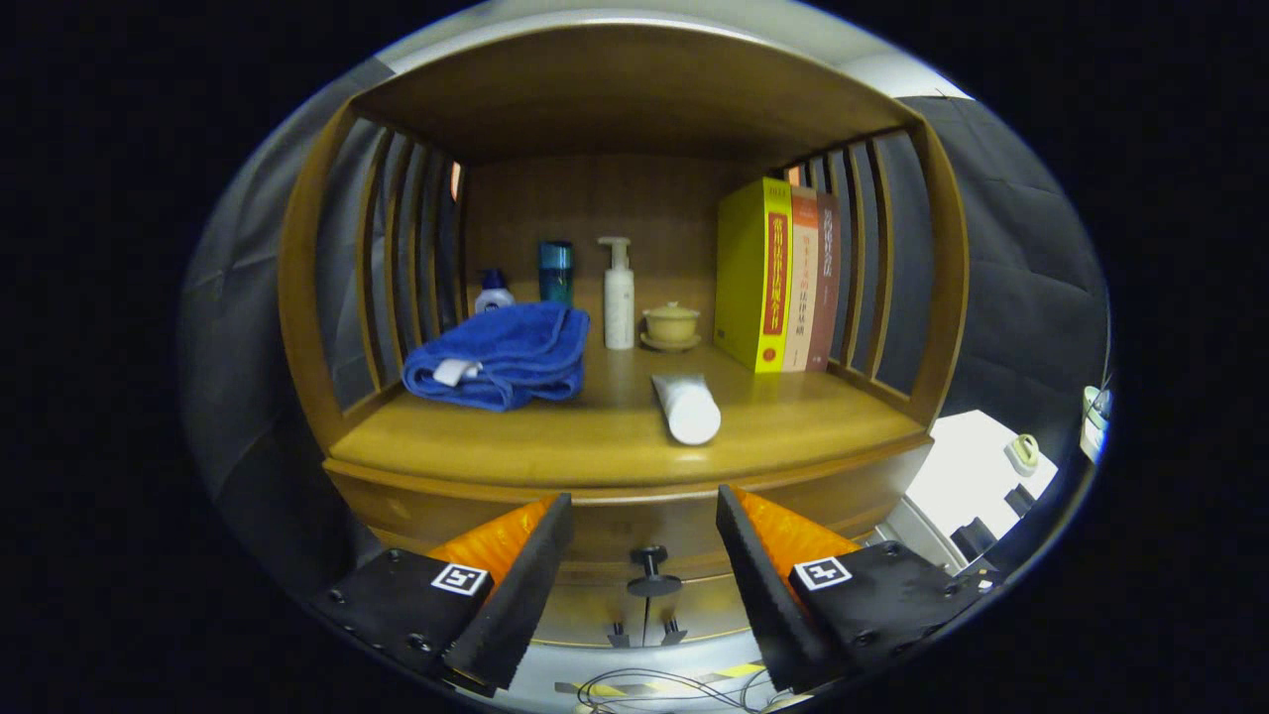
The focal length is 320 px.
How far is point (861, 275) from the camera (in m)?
0.312
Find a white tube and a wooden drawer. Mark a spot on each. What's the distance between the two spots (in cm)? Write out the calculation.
White tube: pixel (686, 409), depth ≈ 22.2 cm
Wooden drawer: pixel (635, 527), depth ≈ 18.3 cm
Difference in the image plane ≈ 9.0 cm
Depth difference = 22.2 − 18.3 = 3.9 cm
Distance = √(difference in the image plane² + depth difference²) = √(9.0² + 3.9²) = 9.8 cm
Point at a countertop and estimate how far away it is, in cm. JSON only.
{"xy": [595, 437], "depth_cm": 23.8}
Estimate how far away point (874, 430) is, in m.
0.231
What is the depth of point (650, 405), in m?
0.295
